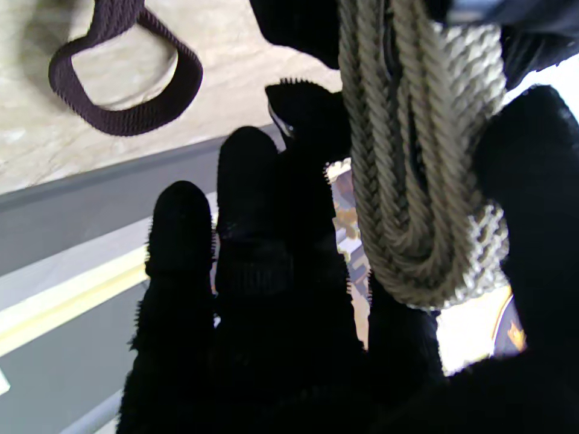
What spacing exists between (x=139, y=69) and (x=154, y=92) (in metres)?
0.045

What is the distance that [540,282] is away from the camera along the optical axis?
0.052m

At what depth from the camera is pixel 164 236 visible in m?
0.103

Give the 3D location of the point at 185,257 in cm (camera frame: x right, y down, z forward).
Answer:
(-3.1, 1.2, 10.2)

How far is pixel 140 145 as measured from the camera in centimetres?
42.7

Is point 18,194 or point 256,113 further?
point 256,113

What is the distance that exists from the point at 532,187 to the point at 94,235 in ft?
1.401

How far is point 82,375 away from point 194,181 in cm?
26.9

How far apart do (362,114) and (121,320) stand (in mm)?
363

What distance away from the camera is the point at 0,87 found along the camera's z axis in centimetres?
23.3

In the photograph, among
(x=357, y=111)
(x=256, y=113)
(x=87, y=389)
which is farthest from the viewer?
(x=256, y=113)

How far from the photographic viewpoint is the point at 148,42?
26.2cm

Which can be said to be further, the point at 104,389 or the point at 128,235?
the point at 128,235

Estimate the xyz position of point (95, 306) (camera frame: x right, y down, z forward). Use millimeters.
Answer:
(-202, 94, 359)

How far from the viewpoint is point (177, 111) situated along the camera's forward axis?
1.017 ft

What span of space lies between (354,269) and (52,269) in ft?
1.356

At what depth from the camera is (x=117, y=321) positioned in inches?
14.25

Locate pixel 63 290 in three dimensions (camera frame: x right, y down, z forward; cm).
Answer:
(-23.1, 7.6, 35.1)

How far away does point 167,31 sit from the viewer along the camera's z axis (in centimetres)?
22.6

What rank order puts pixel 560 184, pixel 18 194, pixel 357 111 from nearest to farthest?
pixel 560 184
pixel 357 111
pixel 18 194

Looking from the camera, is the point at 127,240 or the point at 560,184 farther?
the point at 127,240

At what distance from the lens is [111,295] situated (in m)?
0.371

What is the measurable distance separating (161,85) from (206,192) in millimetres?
191
